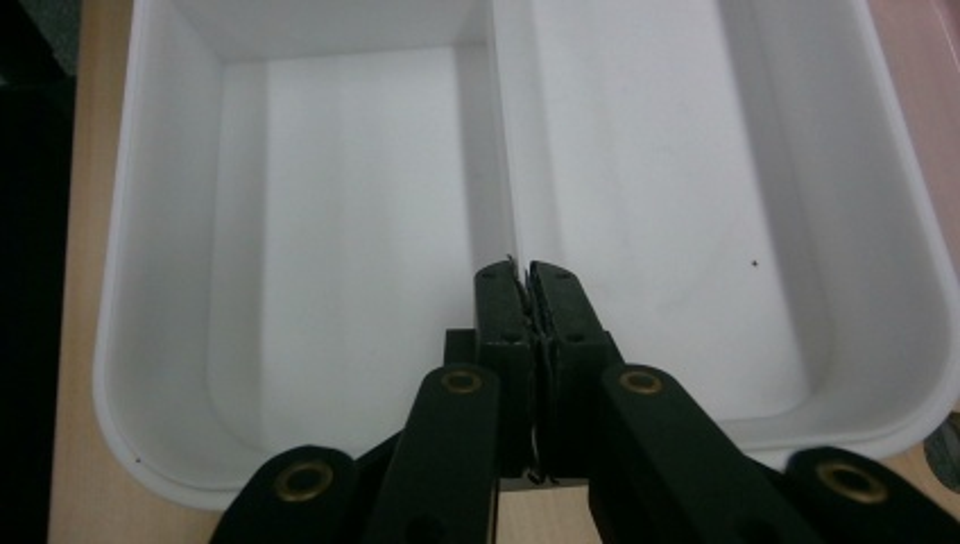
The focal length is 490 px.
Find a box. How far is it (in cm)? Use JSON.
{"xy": [374, 143], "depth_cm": 21.0}
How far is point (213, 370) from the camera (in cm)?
18.7
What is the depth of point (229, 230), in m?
0.20
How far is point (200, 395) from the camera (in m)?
0.18
